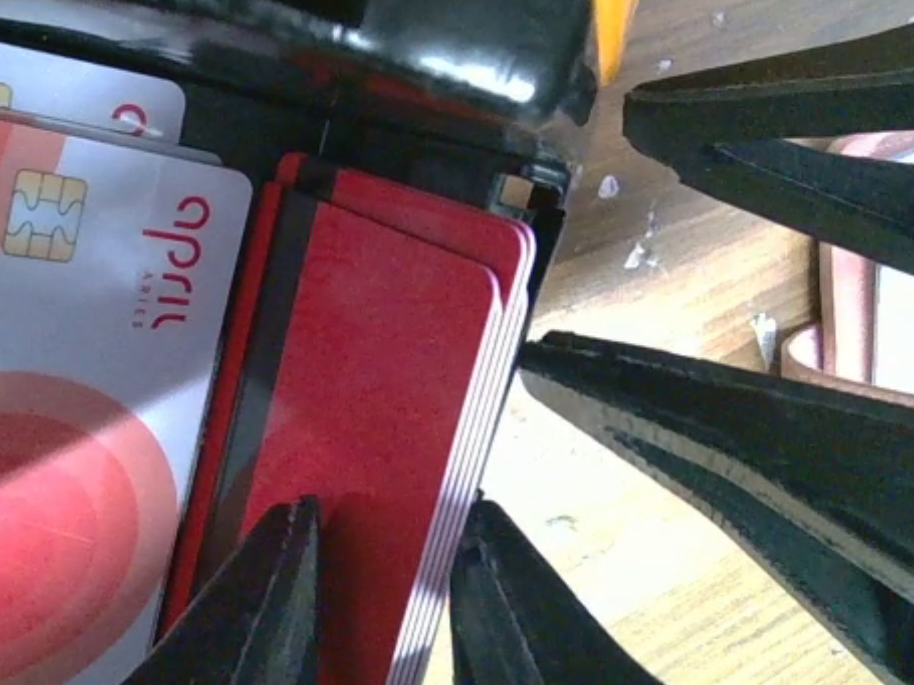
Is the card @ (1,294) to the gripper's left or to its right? left
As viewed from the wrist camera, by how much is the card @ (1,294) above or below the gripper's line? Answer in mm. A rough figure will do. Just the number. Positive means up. 26
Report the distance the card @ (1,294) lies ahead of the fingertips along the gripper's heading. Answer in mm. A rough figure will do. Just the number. 16
